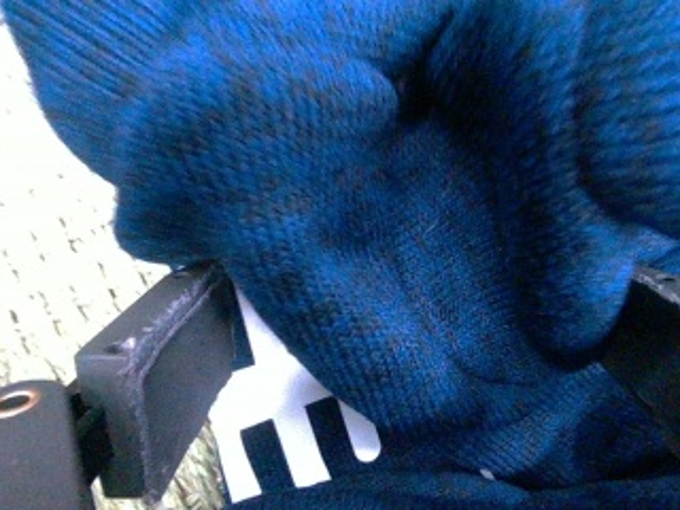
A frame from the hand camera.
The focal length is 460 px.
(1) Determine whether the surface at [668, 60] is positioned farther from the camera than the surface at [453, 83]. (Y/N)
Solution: N
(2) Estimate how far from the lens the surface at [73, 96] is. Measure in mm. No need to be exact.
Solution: 65 millimetres
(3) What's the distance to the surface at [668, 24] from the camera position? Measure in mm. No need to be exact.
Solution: 59 millimetres
